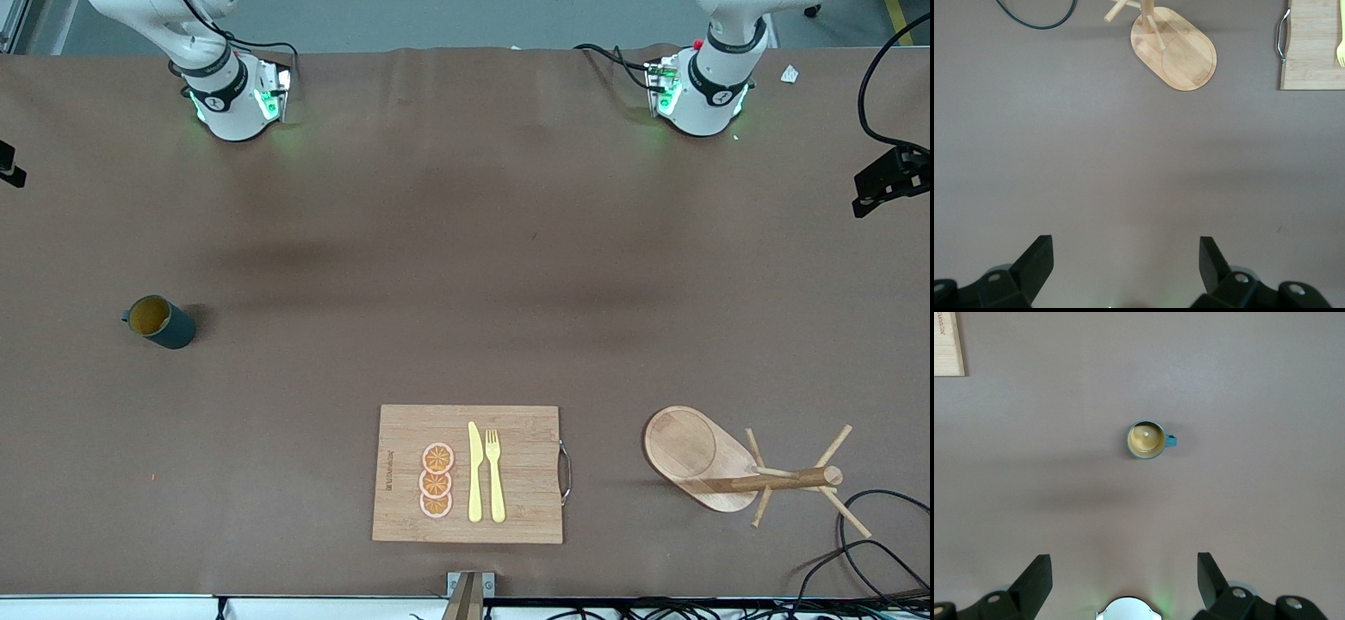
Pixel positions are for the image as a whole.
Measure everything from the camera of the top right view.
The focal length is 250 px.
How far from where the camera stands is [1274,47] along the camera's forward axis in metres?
0.58

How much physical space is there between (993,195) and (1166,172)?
1.533 ft

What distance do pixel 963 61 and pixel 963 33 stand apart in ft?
0.21

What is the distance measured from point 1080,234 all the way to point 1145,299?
0.872 feet

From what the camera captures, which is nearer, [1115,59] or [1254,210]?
[1115,59]

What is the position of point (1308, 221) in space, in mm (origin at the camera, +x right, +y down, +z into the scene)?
(438, 171, 649)

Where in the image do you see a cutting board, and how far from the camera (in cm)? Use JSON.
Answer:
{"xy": [1314, 45], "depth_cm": 56.1}

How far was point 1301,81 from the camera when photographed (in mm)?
575

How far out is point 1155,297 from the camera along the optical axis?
703 millimetres

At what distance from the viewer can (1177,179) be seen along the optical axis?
64.2cm

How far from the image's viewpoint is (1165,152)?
0.63 meters

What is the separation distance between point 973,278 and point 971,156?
1.190 feet

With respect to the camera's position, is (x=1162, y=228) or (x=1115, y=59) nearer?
(x=1115, y=59)

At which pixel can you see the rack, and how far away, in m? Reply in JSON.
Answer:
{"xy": [1181, 55], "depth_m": 0.580}

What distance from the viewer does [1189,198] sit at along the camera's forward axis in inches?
25.59

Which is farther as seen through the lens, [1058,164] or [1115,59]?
[1058,164]

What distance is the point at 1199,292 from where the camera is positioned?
2.280 ft

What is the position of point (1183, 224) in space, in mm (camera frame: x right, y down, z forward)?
(113, 180, 662)

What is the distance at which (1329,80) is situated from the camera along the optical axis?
0.57m
